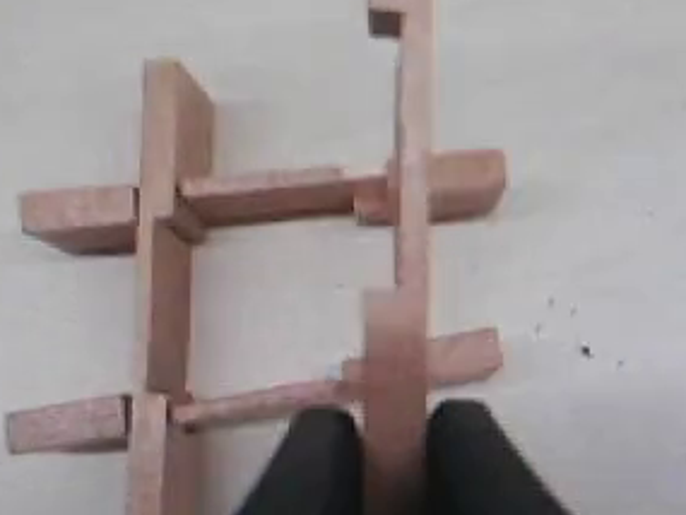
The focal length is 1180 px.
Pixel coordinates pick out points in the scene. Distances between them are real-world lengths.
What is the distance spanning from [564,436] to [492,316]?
0.079ft

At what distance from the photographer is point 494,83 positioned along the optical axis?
0.699 ft

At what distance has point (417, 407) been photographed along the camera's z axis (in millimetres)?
114

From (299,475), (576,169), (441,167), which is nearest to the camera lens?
(299,475)

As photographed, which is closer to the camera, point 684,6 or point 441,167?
point 441,167

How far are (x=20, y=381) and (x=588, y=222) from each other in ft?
0.343

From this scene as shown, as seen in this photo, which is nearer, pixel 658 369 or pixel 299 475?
pixel 299 475

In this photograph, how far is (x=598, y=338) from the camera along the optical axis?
20.8cm

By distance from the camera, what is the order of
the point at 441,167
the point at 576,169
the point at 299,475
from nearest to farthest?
1. the point at 299,475
2. the point at 441,167
3. the point at 576,169

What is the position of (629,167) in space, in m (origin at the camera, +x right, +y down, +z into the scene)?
(0.051, -0.016, 0.211)

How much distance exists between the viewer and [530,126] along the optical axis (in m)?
0.212

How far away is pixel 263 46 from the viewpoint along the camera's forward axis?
0.216 meters

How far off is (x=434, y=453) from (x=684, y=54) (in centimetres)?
13.1

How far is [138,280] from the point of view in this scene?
0.631 feet

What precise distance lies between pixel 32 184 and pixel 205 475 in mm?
61

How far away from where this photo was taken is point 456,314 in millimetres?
209

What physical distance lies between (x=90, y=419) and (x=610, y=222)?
0.095 meters

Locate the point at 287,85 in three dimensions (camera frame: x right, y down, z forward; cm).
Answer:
(-1.0, -3.1, 21.5)

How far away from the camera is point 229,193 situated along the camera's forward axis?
0.631 ft

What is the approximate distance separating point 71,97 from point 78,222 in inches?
1.33

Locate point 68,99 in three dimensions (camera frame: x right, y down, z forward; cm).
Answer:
(-5.0, -2.9, 21.6)

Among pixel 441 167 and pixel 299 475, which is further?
pixel 441 167

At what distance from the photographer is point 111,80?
21.6 cm
